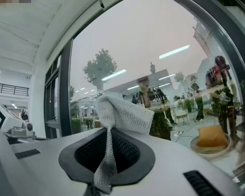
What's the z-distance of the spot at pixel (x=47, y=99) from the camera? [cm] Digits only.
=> 108.4
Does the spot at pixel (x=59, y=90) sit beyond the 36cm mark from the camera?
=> Yes
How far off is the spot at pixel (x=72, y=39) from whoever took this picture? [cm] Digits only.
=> 93.8
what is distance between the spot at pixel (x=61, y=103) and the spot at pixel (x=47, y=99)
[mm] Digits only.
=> 833
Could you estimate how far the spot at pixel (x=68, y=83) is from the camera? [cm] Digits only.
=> 84.1
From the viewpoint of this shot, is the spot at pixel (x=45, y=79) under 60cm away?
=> No
